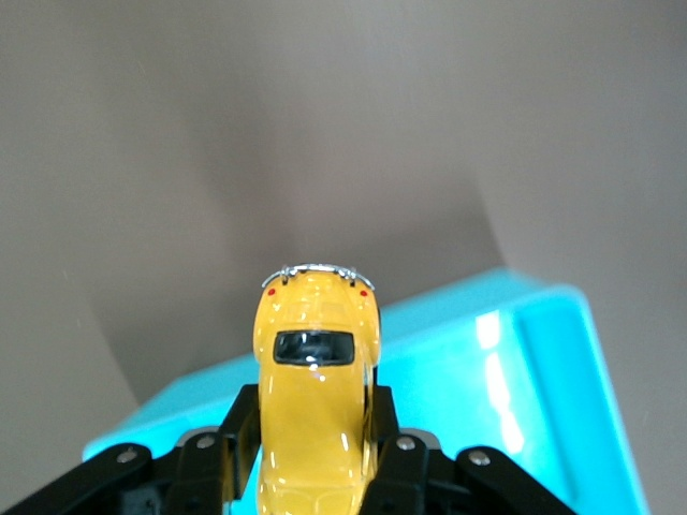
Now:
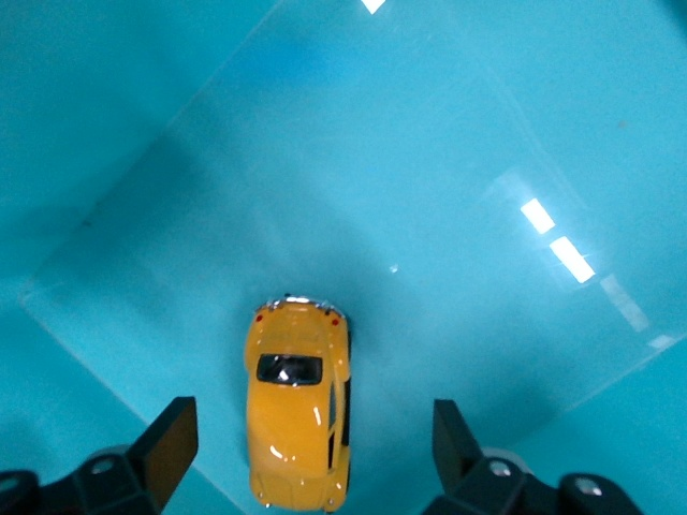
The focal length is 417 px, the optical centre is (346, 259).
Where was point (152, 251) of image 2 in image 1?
hidden
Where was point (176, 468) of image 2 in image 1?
on the gripper
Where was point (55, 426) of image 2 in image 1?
hidden
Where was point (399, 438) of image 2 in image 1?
out of view
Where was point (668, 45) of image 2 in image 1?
[531, 400]
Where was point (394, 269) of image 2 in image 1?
hidden
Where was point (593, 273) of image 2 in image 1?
hidden
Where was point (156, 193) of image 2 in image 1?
hidden
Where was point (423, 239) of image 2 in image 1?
hidden
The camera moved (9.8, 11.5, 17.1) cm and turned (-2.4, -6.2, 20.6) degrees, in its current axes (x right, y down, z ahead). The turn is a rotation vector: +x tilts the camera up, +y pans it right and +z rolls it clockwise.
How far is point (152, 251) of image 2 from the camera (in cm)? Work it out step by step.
Match in image 1: hidden, so can't triangulate
Estimated depth ≈ 19.0 cm
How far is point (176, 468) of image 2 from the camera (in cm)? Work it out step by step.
Match in image 1: it moves with the camera, so can't triangulate
Estimated depth ≈ 13.2 cm
